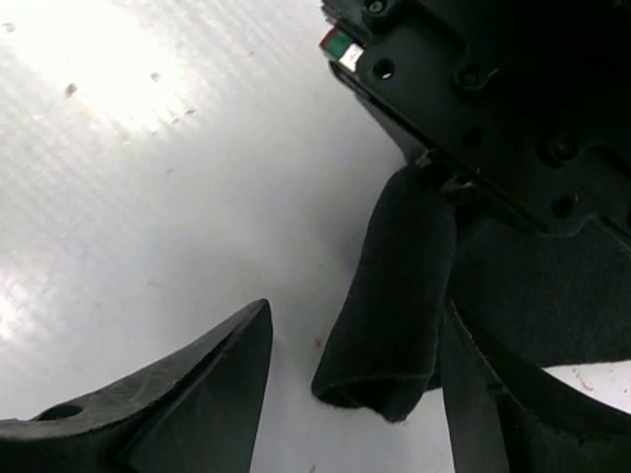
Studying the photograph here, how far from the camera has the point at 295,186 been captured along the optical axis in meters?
0.184

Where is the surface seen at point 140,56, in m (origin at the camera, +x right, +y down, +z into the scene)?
(-0.053, -0.055, 0.173)

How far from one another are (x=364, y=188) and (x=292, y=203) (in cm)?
2.6

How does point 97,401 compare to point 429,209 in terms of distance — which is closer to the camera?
point 97,401

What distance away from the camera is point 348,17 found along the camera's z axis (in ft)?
0.323

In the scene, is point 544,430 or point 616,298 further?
point 616,298

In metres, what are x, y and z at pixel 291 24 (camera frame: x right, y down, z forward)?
(-0.008, -0.071, 0.185)

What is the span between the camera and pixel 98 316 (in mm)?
168

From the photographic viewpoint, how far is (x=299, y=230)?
18.4 centimetres

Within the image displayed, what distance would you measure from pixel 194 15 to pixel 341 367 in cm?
11.9

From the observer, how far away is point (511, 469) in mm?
65

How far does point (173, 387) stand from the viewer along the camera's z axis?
89 millimetres

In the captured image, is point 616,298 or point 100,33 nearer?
point 100,33

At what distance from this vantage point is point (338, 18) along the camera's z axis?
100 mm

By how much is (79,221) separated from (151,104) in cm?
4.1

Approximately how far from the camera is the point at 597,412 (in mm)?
71

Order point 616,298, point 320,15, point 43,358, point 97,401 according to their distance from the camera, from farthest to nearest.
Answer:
point 616,298 → point 320,15 → point 43,358 → point 97,401

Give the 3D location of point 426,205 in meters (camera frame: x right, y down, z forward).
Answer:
(0.035, -0.010, 0.169)

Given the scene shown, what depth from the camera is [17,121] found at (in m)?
0.164

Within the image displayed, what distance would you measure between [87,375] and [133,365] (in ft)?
0.042

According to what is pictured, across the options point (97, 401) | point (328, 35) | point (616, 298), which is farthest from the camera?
point (616, 298)

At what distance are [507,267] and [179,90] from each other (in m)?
0.130

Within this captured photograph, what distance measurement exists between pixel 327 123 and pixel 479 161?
0.324ft
